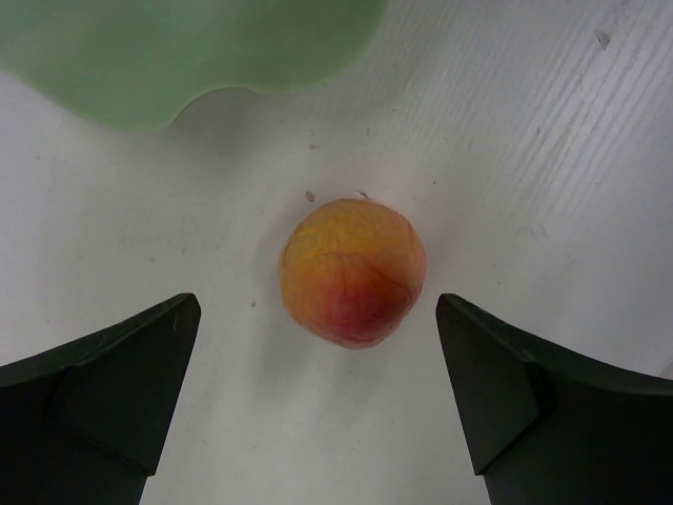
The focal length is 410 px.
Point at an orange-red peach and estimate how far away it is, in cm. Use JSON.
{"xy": [353, 263], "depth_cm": 15.3}
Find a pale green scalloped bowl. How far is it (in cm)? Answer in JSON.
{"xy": [124, 63], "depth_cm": 15.3}
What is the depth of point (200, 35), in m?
0.168
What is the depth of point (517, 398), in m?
0.086
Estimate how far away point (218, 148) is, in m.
0.205
